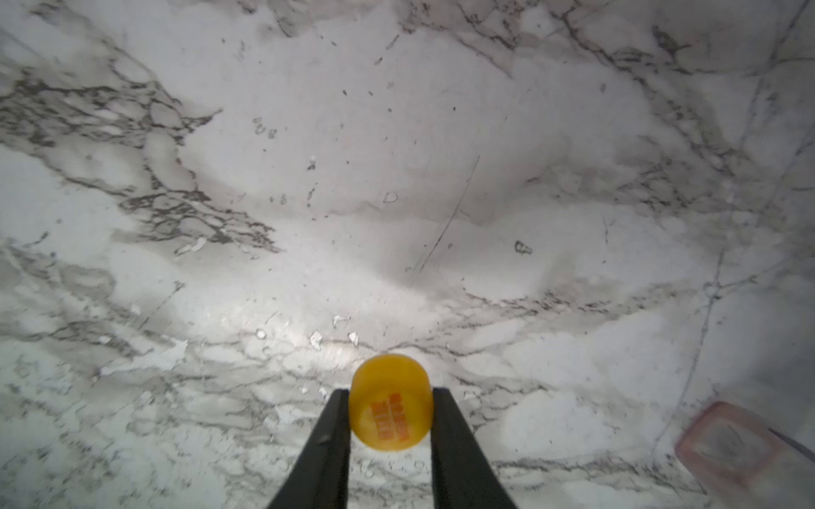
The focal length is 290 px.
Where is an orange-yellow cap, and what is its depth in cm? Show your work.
Pixel: (392, 391)
Edges: (349, 402), (432, 402)
Span in the image = 432 - 349 = 83 px
Physical span ≈ 2.6 cm
Depth = focal length × physical span / span in the image = 290 × 2.6 / 83 = 9.1 cm
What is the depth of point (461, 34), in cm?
11.3
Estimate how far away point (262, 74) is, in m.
0.115
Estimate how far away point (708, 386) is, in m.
0.153
